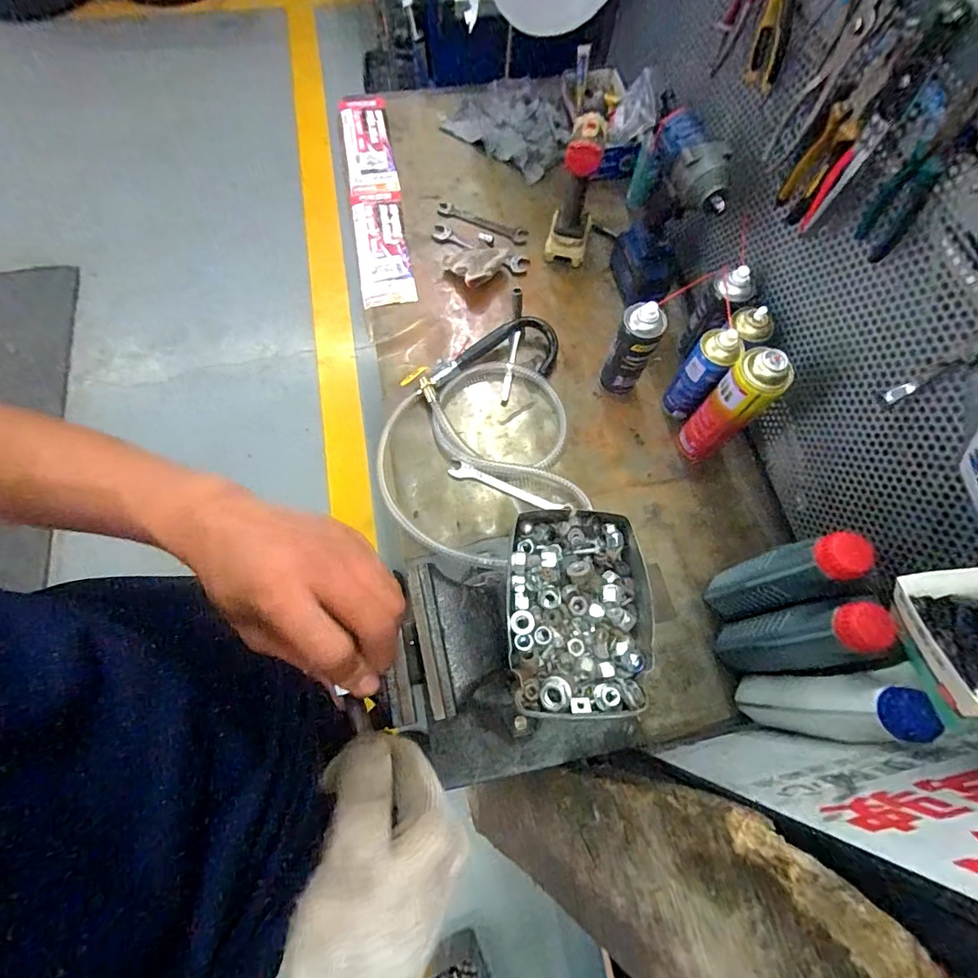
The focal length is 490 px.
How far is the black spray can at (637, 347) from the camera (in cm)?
77.5
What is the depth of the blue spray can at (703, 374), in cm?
77.0
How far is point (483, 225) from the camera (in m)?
0.987
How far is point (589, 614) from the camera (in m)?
0.461
